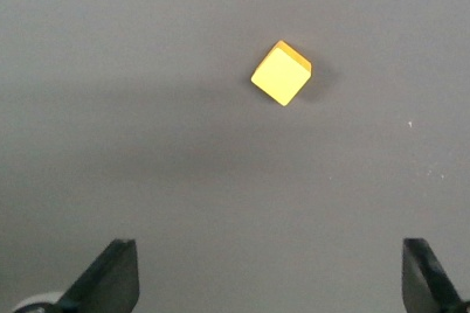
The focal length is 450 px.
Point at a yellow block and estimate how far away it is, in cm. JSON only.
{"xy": [283, 70], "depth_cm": 50.2}
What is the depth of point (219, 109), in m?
0.579
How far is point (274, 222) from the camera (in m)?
0.618
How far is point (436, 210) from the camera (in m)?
0.601
